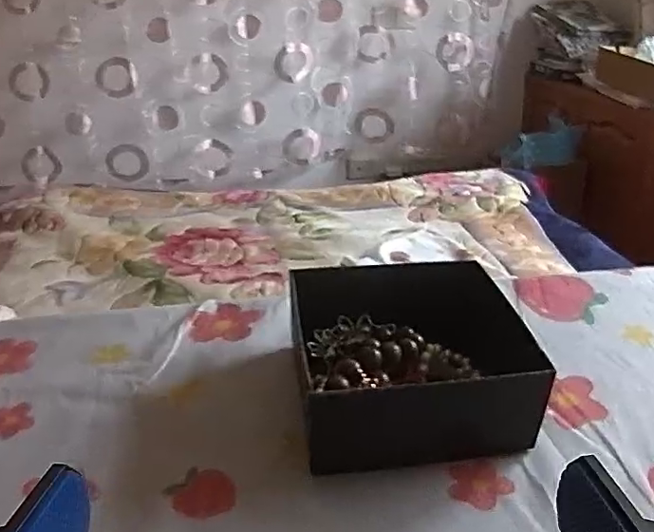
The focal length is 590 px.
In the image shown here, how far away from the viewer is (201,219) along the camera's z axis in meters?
1.322

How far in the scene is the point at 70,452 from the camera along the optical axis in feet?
0.973

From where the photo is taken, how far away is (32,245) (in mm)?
1104

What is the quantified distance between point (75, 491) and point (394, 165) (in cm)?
222.5

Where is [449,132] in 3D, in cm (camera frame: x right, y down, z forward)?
(48.1, -52.8, 223.3)

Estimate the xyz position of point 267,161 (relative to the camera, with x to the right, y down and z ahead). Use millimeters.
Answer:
(-224, -395, 2170)

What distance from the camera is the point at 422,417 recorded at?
0.276 meters

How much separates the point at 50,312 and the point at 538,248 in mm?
967

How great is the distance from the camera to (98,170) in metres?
2.031

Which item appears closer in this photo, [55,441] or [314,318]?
[55,441]

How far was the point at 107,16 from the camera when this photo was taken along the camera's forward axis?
1.808 metres

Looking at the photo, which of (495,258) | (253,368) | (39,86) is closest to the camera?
(253,368)

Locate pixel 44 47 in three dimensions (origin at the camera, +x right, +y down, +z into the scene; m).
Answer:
(-0.992, -0.786, 1.792)

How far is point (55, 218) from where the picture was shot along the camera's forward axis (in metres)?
1.202

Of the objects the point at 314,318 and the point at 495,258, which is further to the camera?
the point at 495,258

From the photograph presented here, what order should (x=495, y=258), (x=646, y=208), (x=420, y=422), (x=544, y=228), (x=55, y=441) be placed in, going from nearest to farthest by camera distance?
(x=420, y=422) < (x=55, y=441) < (x=495, y=258) < (x=544, y=228) < (x=646, y=208)

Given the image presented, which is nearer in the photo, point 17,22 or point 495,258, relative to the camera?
point 495,258

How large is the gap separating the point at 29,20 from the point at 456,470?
6.799 ft

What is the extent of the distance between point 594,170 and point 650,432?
5.901 ft

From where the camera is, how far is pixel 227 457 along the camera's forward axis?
0.984ft

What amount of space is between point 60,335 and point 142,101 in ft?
5.743

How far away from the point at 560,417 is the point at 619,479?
0.058m

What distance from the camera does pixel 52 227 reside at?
1180 millimetres
